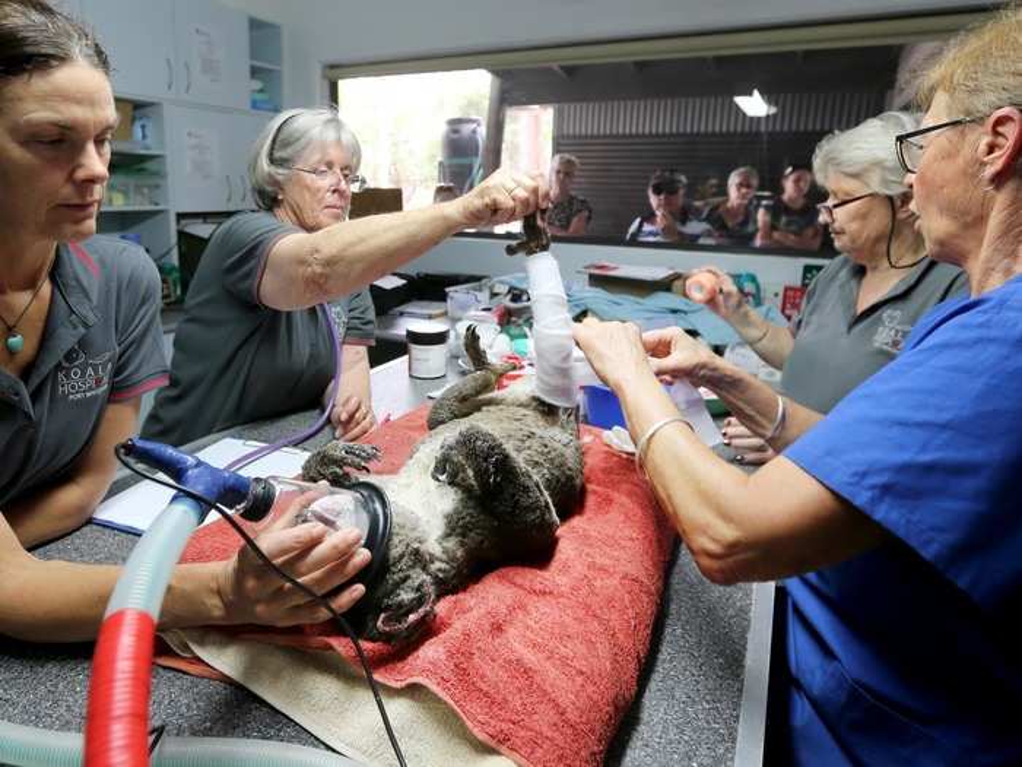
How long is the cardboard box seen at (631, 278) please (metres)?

That's around 0.3 m.

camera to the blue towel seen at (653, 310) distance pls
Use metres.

About 1.9 m.

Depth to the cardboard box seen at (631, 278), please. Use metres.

2.2 m, roughly.

